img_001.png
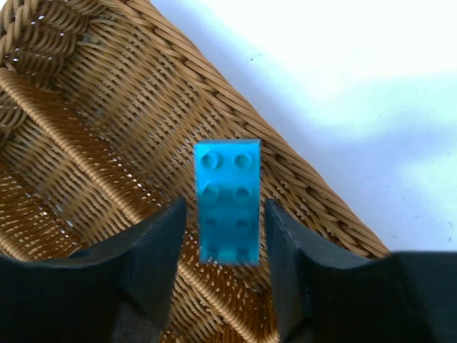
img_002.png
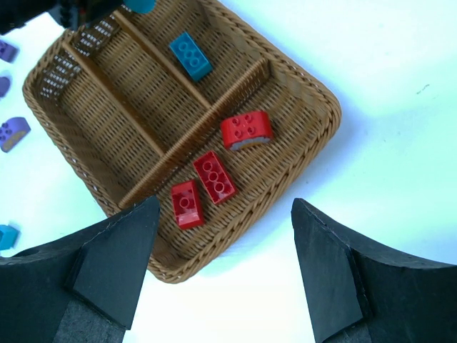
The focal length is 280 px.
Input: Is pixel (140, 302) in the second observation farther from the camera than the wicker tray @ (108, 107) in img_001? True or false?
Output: true
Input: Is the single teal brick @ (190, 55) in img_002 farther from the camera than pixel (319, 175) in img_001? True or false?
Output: true
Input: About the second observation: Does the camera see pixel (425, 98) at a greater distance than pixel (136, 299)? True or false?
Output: true
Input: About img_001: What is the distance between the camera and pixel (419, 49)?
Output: 20.1 centimetres
